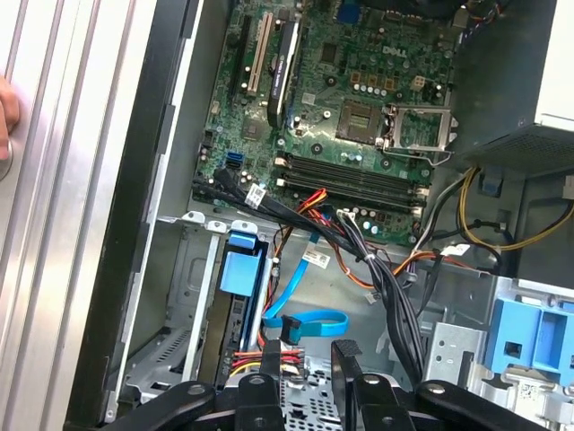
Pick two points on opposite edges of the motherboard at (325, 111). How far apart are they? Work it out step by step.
Physical size ≈ 24.6 cm
Edges: (215, 84), (446, 141)
Size in pixels = √((446 − 215)² + (141 − 84)²) = 238 px
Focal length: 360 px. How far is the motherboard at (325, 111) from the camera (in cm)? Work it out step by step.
Distance = focal length × physical size ÷ size in pixels = 360 × 24.6 ÷ 238 = 37.2 cm
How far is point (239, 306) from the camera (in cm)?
24.0
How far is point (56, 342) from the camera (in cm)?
38.9
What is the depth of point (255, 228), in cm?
23.2
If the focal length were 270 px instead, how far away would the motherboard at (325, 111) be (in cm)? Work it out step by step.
Distance = focal length × physical size ÷ size in pixels = 270 × 24.6 ÷ 238 = 27.9 cm
